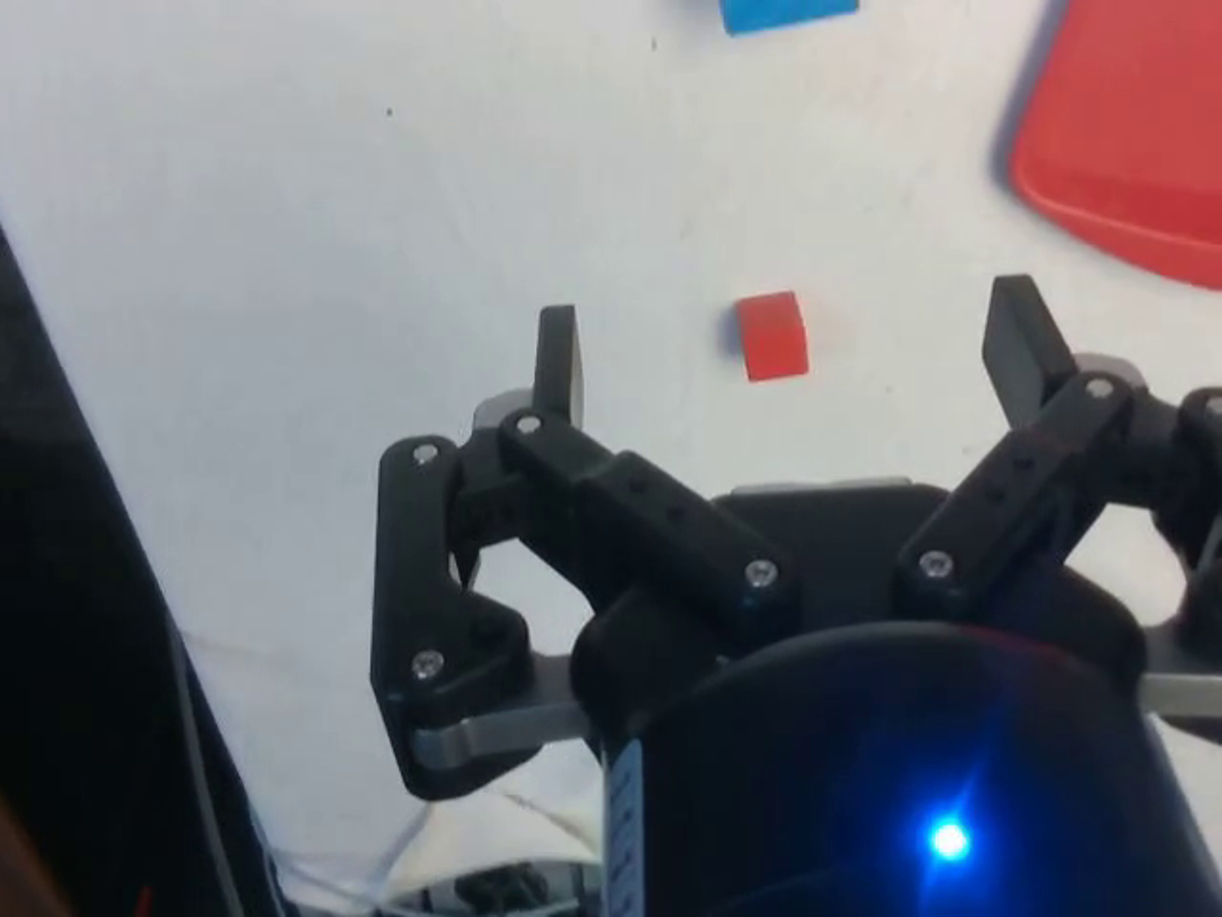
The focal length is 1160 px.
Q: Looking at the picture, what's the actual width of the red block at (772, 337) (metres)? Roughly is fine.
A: 0.03 m
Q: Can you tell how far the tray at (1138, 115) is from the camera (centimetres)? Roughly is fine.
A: 50 cm
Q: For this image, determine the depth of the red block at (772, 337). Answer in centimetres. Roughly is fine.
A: 55 cm
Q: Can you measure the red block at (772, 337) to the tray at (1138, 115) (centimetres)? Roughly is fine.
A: 18 cm
